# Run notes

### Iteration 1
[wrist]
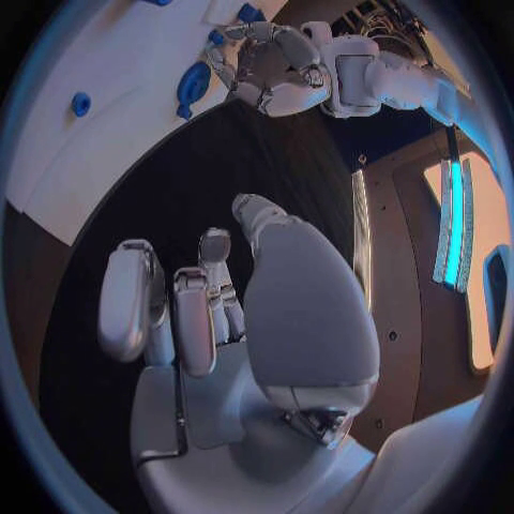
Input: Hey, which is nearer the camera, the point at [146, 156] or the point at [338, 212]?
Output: The point at [146, 156] is closer to the camera.

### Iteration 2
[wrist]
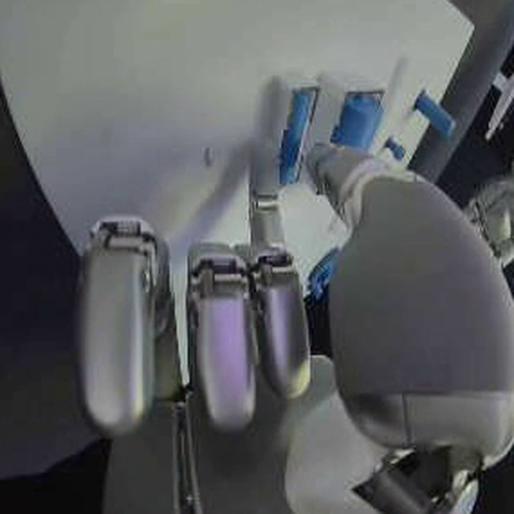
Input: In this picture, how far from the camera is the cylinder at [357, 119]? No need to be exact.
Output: 0.12 m.
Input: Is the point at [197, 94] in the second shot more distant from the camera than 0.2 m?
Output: No
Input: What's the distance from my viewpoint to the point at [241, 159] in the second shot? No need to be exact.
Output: The camera is 0.14 m from the point at [241, 159] in the second shot.
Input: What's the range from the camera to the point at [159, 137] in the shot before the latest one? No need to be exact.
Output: It's roughly 0.18 m from the lens.
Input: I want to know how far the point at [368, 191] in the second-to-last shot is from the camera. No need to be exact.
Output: Approximately 2.02 m.
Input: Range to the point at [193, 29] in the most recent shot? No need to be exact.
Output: That's 0.08 m.
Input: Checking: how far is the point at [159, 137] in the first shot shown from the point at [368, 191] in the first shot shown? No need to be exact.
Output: The distance is about 2.99 m.
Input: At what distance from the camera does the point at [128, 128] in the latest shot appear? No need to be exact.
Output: 0.09 m or so.
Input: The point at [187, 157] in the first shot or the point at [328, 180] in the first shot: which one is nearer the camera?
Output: The point at [187, 157] in the first shot is in front.
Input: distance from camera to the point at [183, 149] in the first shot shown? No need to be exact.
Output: Depth: 0.23 m.
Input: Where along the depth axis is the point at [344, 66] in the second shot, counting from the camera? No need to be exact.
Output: Approximately 0.13 m.
